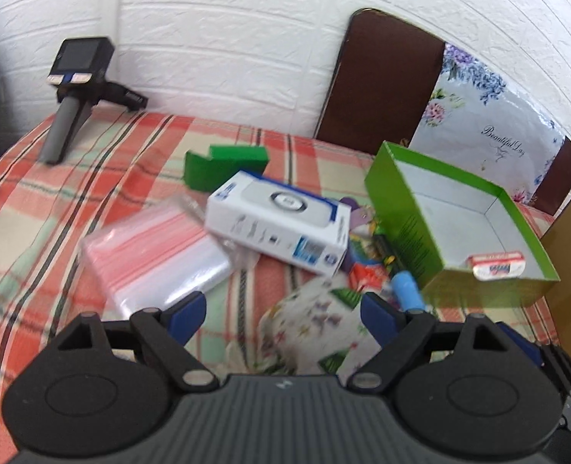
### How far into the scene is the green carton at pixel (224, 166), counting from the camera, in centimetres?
26.7

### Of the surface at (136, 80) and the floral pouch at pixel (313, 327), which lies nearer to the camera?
floral pouch at pixel (313, 327)

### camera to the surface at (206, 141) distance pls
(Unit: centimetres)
37.8

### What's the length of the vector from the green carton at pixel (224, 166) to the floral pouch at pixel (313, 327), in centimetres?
17.4

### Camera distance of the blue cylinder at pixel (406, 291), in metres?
0.198

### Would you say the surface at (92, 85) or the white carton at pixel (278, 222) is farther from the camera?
surface at (92, 85)

